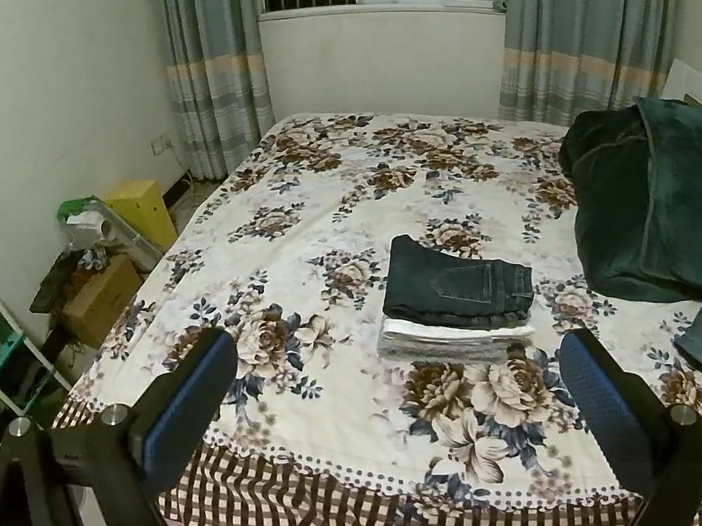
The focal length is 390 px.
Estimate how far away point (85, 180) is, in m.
1.47
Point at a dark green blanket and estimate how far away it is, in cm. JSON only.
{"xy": [672, 217], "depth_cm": 82.7}
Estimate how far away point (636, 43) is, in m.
1.50
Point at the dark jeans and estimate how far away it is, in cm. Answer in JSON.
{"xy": [433, 287], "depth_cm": 77.9}
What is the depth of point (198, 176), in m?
2.34
